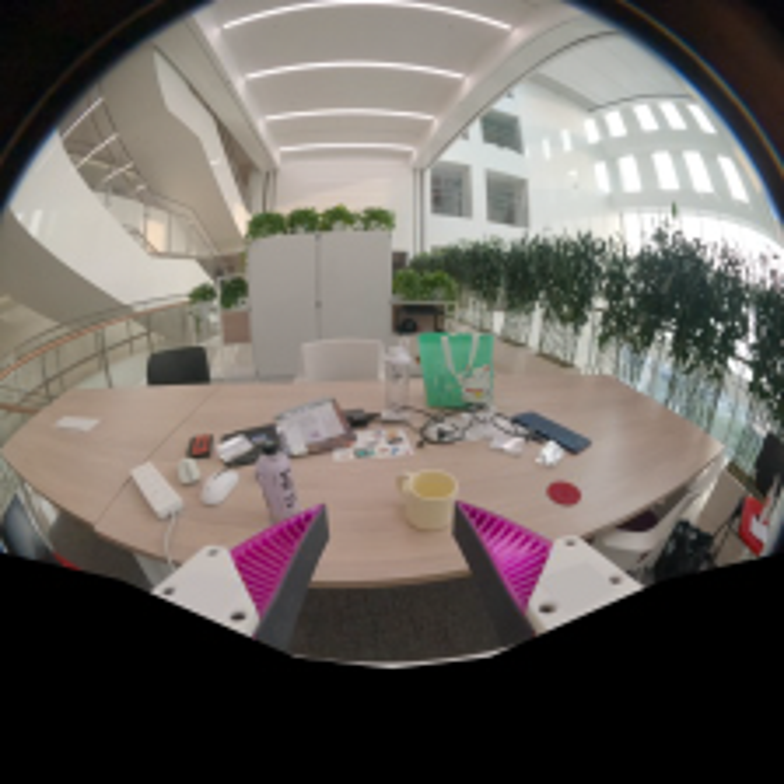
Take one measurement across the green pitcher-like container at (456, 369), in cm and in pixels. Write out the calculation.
Real size ≈ 23.4 cm
Opposite edges: (425, 371), (491, 371)
Size in pixels = 491 - 425 = 66 px
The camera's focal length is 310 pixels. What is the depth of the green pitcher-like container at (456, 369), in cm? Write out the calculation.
Distance = focal length × real size / size in pixels = 310 × 23.4 / 66 = 109.9 cm
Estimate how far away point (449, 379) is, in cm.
105.7
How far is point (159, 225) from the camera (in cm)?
333.8
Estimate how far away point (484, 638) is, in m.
1.051
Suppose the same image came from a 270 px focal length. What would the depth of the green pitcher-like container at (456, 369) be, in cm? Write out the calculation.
Distance = focal length × real size / size in pixels = 270 × 23.4 / 66 = 95.7 cm
